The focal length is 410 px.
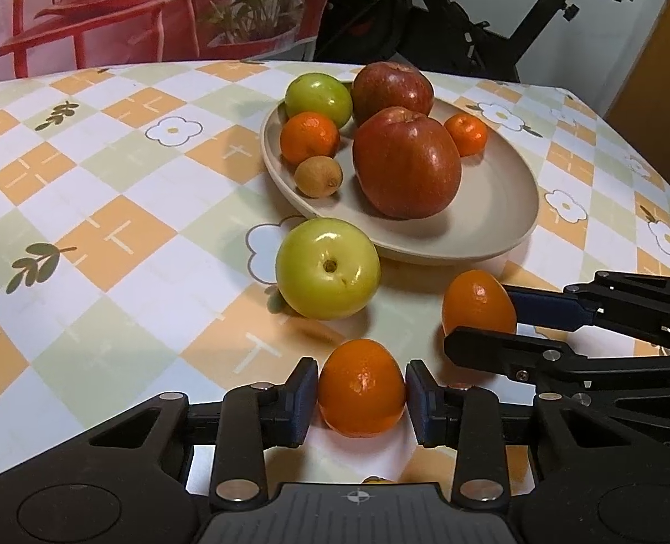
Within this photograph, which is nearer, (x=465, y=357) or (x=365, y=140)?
(x=465, y=357)

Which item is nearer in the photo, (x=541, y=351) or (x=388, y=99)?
(x=541, y=351)

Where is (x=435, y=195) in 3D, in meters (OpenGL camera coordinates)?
(0.056, 0.043, -0.225)

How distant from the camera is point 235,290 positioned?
0.205m

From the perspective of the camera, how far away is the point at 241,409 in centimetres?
9.4

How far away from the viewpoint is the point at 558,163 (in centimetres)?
35.4

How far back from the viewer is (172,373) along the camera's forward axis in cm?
17.1

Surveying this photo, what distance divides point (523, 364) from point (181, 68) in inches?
15.15

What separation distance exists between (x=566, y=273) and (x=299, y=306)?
191 millimetres

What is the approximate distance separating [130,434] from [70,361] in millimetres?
113

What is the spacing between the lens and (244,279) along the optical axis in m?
0.211

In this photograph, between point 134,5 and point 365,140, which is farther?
point 134,5

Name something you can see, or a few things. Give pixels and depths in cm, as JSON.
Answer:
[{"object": "table", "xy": [90, 240], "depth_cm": 20.7}]

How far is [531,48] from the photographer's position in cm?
115.0

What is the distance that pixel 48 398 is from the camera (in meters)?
0.149

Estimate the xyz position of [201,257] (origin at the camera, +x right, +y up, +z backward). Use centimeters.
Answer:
(-7.1, 0.8, -21.4)

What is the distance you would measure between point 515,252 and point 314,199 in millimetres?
137

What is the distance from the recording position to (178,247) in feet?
0.707
